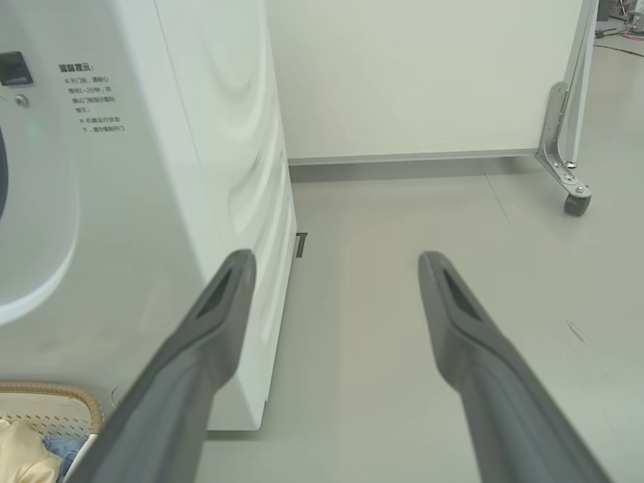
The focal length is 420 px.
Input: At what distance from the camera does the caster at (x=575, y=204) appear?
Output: 0.836m
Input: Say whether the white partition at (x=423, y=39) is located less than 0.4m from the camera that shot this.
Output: No
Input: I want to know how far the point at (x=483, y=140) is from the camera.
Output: 0.917m
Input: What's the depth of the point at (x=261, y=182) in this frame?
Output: 0.556m
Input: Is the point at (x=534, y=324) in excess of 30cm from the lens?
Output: Yes
